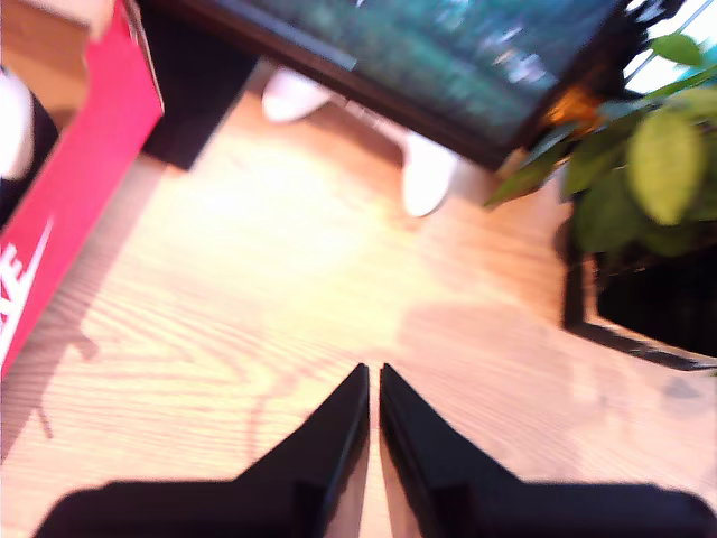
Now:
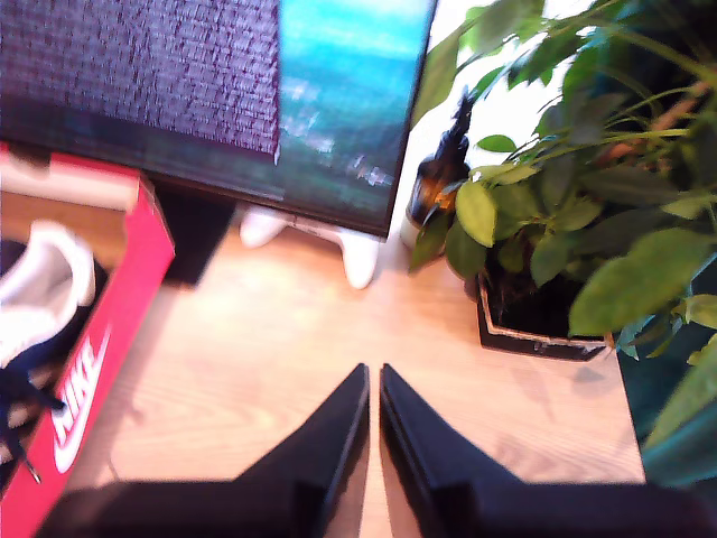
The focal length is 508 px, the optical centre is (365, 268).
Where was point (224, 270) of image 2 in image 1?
[234, 149]
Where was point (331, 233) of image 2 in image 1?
[395, 132]
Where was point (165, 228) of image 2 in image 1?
[154, 69]
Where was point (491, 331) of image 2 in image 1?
[587, 319]
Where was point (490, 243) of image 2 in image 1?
[669, 222]
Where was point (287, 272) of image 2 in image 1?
[321, 171]
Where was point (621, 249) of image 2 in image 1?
out of view
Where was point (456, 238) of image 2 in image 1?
[605, 194]
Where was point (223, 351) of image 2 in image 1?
[218, 271]
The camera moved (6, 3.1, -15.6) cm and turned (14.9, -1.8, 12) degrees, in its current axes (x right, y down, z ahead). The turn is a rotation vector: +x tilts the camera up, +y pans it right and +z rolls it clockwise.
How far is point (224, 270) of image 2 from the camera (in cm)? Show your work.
Same point in image 1: (234, 149)
Lens distortion: small
Without the rotation = (234, 149) rotated by (-14.9, 1.8, -12) degrees = (246, 310)
Shift in y = 310 − 270 = 40 px
Pixels from centre = 310 − 268 = 42 px
Depth = (focal length × move down − pixels from centre × move ahead) ÷ shift = (508 × 3.1 − 42 × (-15.6)) ÷ 40 = (1574.8 − (-655.2)) ÷ 40 = 2230 ÷ 40 = 55.8 cm
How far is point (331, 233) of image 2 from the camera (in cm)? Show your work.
Same point in image 1: (395, 132)
Lens distortion: small
Without the rotation = (395, 132) rotated by (-14.9, 1.8, -12) degrees = (395, 261)
Shift in x = 395 − 331 = 64 px
Pixels from centre = 395 − 365 = 30 px
Depth = (focal length × move right − pixels from centre × move ahead) ÷ shift = (508 × 6 − 30 × (-15.6)) ÷ 64 = (3048 − (-468)) ÷ 64 = 3516 ÷ 64 = 54.9 cm
